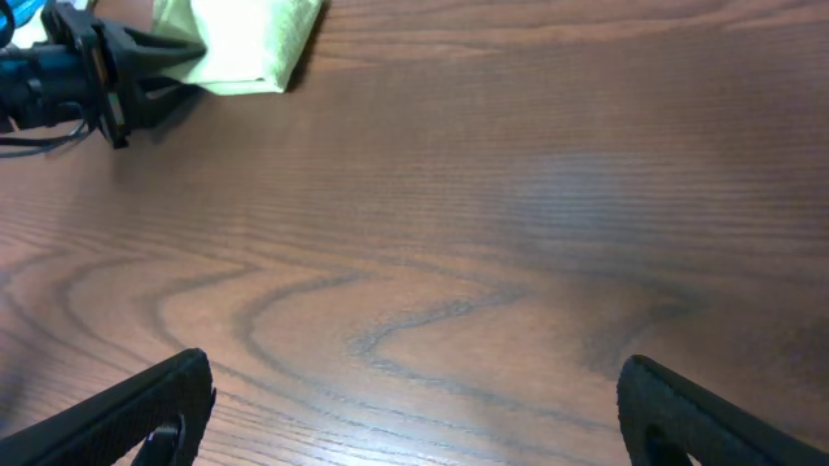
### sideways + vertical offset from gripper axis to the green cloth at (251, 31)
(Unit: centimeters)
Move 13.6 centimeters to the left and 7.8 centimeters up.

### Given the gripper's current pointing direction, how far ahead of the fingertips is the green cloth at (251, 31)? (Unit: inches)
12.4 inches in the pointing direction.

